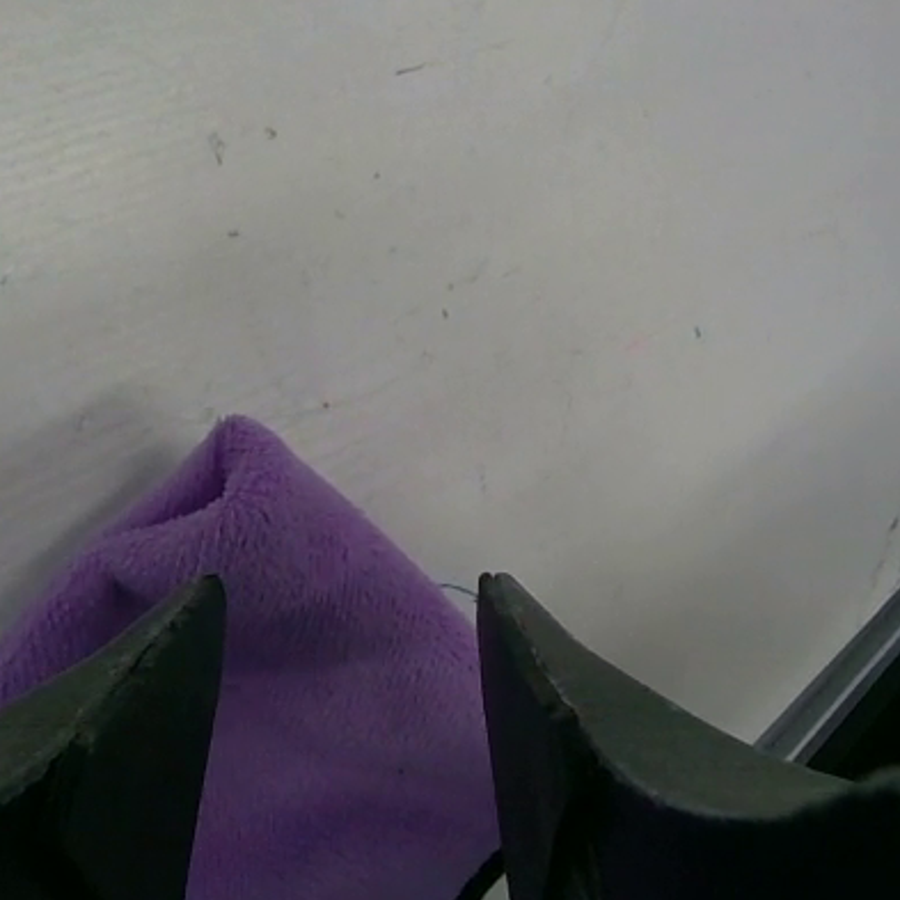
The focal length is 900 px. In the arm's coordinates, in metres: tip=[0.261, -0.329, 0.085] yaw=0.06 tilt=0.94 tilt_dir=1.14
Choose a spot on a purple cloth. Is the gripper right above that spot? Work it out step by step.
Purple cloth: pixel (349, 823)
Spot straight below the gripper: (265, 552)
Gap right in the picture ≈ 0.029 m
Gap up in the picture ≈ -0.070 m
Picture right, in the arm's axes = (cos(yaw), sin(yaw)) = (cos(0.06), sin(0.06)) = (0.998, 0.060)
Picture up, in the arm's axes = (-sin(yaw), cos(yaw)) = (-0.060, 0.998)
Move = gap right · picture right + gap up · picture up = 0.029 · (0.998, 0.060) + (-0.070) · (-0.060, 0.998) = (0.033, -0.068) m
Target = tip + move = (0.261, -0.329) + (0.033, -0.068) = (0.294, -0.397) m
Length of the move = √(0.033² + (-0.068)²) = 0.076 m
Lined up (within 0.02 m)? 0.076 ≥ 0.02, so no
